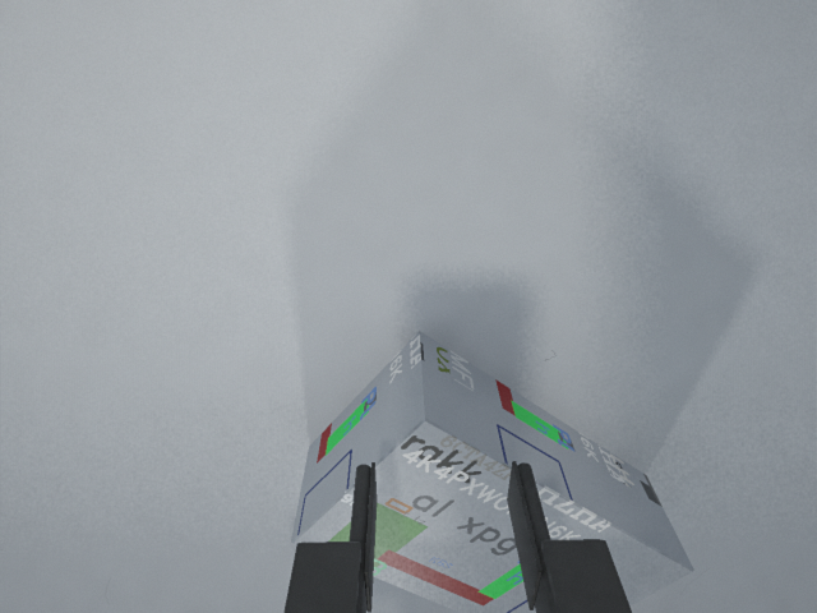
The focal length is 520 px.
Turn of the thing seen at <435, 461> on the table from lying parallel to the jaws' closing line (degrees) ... 38
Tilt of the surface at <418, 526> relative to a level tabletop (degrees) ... 0
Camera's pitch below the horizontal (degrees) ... 58
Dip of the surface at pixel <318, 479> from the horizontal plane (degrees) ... 90
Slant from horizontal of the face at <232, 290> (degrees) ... 0
